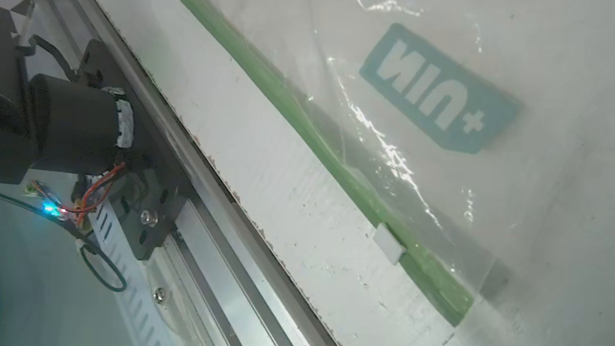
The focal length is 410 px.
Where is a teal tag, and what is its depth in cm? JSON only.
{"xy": [444, 98], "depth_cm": 15.8}
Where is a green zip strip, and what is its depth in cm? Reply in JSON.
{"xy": [448, 296], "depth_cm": 15.4}
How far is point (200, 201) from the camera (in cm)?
25.6
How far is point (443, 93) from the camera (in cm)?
15.8
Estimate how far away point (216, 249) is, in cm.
24.2
